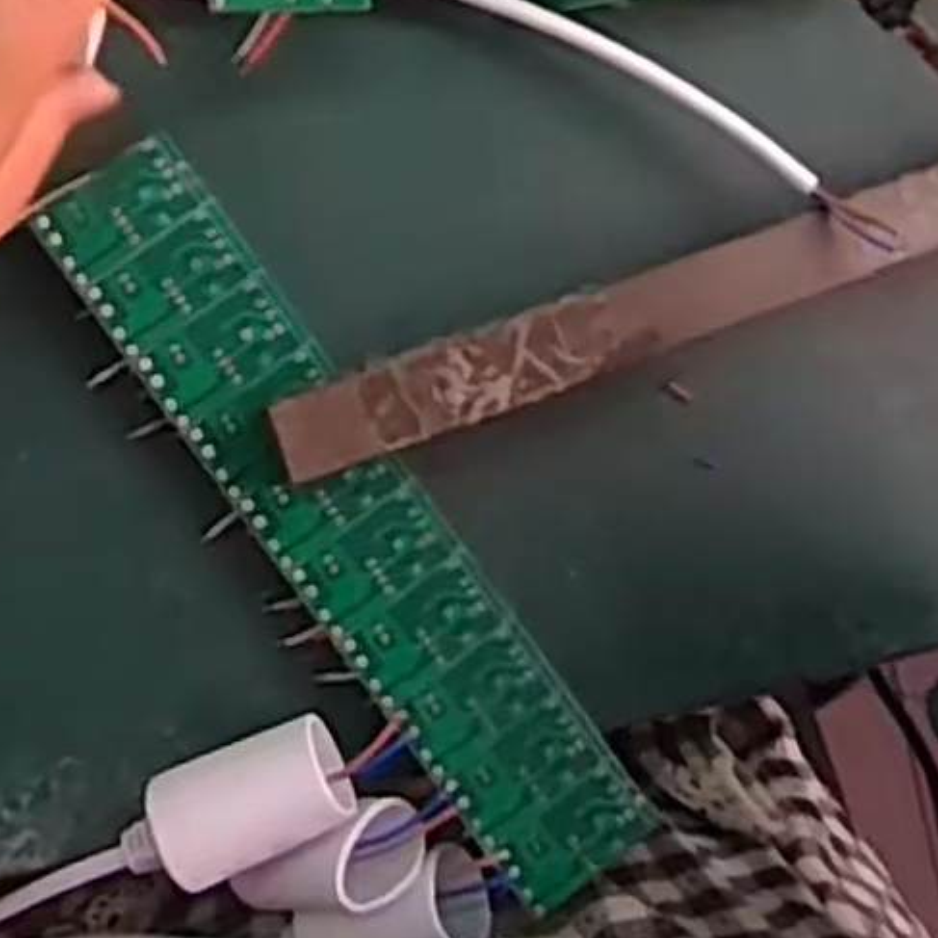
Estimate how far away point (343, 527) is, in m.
0.35
